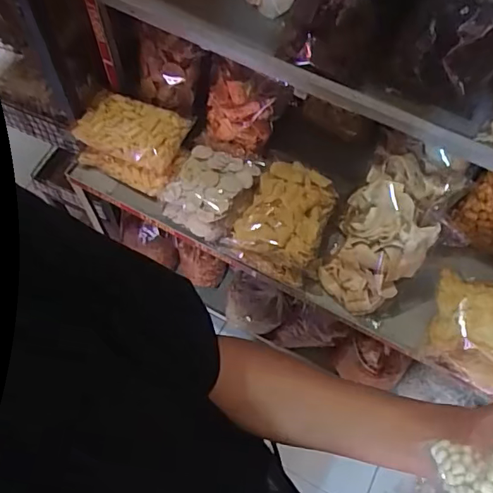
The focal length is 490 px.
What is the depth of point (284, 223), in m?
0.935
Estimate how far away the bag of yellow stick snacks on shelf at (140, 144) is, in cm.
104.3
